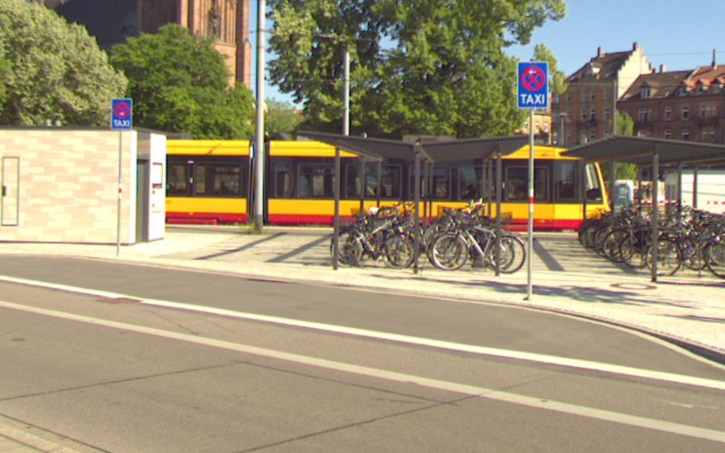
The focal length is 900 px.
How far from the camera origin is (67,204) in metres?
22.2

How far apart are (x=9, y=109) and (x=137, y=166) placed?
5665 cm

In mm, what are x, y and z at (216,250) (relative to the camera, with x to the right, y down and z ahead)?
(-3725, 586, 23019)

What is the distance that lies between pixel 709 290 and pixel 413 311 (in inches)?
254

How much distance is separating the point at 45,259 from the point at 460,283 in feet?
29.5

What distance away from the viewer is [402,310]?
11.4 metres

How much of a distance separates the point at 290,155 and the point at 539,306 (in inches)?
876

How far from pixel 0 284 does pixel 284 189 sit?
19.0 meters

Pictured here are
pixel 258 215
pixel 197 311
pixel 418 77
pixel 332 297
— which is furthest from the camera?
pixel 418 77

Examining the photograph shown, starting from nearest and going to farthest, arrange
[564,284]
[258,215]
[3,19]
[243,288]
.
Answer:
[243,288] → [564,284] → [258,215] → [3,19]

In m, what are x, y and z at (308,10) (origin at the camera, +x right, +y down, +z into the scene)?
(-3.82, -14.81, 62.67)

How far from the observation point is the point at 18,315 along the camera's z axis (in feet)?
34.9

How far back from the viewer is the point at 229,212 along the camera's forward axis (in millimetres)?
33479

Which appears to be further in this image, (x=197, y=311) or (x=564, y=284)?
(x=564, y=284)

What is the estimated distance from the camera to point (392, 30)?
6465cm

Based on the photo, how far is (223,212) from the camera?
3355cm

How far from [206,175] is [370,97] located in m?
28.5

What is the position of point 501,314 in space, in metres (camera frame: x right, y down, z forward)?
(1.71, 1.04, 11.26)

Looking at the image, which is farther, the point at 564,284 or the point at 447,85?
the point at 447,85

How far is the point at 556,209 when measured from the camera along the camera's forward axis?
32302 mm

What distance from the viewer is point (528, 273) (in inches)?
690

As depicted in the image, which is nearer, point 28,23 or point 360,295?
point 360,295

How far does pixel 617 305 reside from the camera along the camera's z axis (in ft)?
41.1
